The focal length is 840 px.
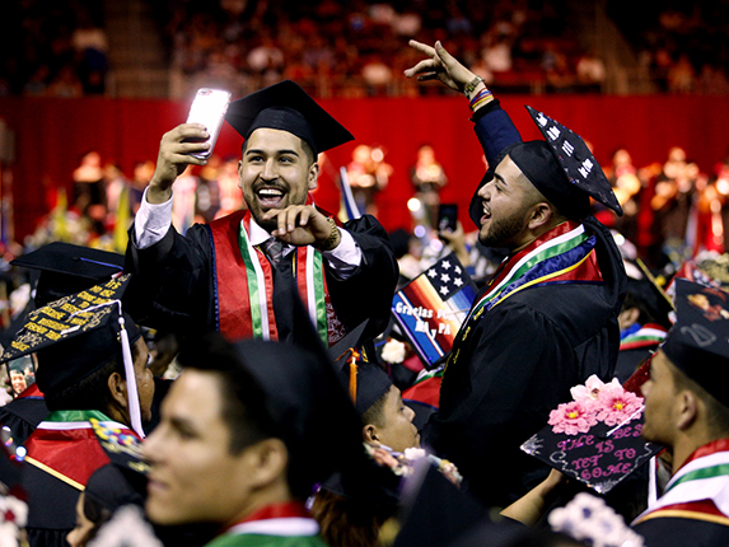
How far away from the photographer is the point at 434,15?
707 inches

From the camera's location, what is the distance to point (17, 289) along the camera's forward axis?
21.9 feet

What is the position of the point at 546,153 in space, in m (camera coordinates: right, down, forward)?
(0.66, -0.44, 3.06)

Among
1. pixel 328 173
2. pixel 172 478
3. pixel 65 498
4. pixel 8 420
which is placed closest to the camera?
pixel 172 478

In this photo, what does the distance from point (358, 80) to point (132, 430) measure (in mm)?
14467

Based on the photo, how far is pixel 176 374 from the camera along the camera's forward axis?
362 centimetres

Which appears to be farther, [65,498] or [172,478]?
[65,498]

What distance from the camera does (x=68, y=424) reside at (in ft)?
6.96

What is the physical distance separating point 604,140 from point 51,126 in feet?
33.5

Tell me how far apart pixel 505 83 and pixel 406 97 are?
1.89 metres

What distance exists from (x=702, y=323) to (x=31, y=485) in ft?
5.21

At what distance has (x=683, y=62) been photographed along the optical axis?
1706 cm

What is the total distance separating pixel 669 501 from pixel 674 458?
0.49ft

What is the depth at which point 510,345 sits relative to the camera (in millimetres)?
2600

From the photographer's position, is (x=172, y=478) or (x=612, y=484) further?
(x=612, y=484)

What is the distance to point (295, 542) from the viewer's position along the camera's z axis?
1.38 meters

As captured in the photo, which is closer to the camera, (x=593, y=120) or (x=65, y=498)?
(x=65, y=498)

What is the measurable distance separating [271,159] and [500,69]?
14.7m

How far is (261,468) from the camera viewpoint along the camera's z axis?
1.42 meters

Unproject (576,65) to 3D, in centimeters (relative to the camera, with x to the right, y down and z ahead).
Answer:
(426, -417, 1685)

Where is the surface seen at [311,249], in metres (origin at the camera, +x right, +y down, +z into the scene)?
(-0.18, -0.08, 2.79)

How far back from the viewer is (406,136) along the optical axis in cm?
1554

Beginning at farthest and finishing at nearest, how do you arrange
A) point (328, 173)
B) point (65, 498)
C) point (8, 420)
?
point (328, 173) > point (8, 420) > point (65, 498)
